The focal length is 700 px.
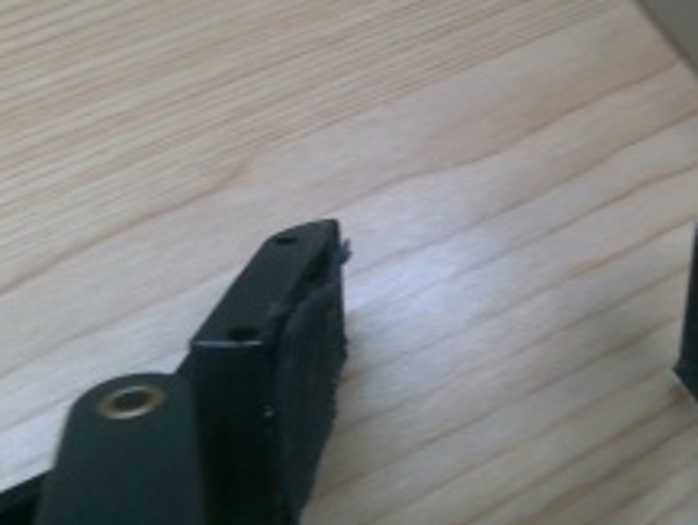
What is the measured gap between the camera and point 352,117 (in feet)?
0.431

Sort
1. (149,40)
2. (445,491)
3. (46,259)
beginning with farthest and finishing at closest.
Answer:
(149,40) > (46,259) > (445,491)

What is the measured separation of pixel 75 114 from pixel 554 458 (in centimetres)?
10.4

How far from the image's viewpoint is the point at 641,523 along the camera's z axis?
9.7cm

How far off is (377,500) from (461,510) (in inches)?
0.47

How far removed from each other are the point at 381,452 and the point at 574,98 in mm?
77

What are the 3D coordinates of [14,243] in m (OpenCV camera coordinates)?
(-0.054, -0.003, 0.123)

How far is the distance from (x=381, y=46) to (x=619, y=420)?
0.084m

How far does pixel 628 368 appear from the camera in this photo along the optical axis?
107mm

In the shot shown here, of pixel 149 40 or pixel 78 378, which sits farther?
pixel 149 40

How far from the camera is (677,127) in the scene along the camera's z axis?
0.127m

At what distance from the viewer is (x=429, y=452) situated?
0.104 meters

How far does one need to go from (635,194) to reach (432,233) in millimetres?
38

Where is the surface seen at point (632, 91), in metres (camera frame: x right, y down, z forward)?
(0.056, -0.034, 0.131)

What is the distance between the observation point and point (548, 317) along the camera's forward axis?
0.112 meters

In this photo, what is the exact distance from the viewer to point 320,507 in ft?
0.332

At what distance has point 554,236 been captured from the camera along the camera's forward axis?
4.64 inches

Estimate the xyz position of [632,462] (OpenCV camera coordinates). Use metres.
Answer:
(0.042, 0.030, 0.100)

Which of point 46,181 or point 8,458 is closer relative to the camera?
point 8,458

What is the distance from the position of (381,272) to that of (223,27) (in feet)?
0.208

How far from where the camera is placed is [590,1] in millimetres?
143

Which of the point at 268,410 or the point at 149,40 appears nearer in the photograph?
the point at 268,410

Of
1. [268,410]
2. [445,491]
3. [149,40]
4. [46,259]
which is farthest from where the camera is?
[149,40]
